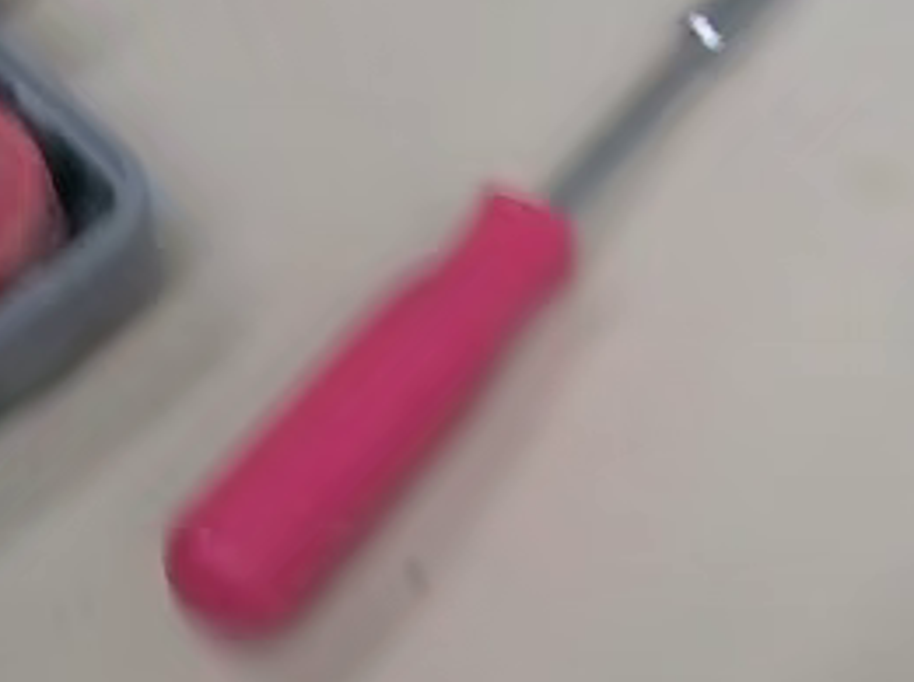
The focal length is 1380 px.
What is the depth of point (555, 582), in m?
0.211
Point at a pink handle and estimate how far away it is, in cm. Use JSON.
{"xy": [299, 498], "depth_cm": 19.9}
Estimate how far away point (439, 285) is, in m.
0.217
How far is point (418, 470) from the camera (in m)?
0.211
